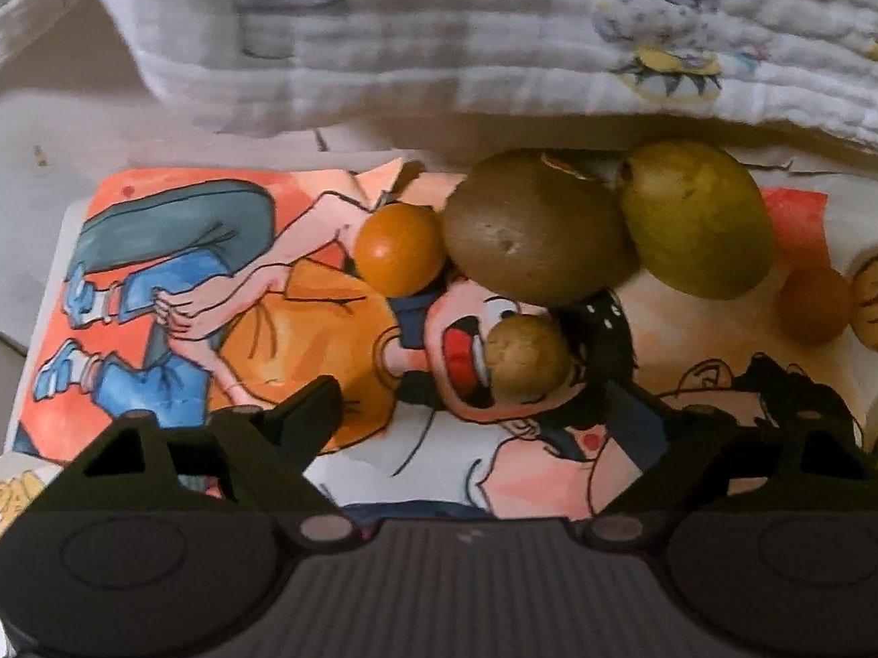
For horizontal centring in the image, the cartoon poster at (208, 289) has to move to the right.
The larger yellow-green fruit at (700, 226), as compared with the cartoon poster, is found further to the right in the image.
Since the brown kiwi-like fruit at (539, 232) won't move, the larger yellow-green fruit at (700, 226) must go to the left in the image to meet it.
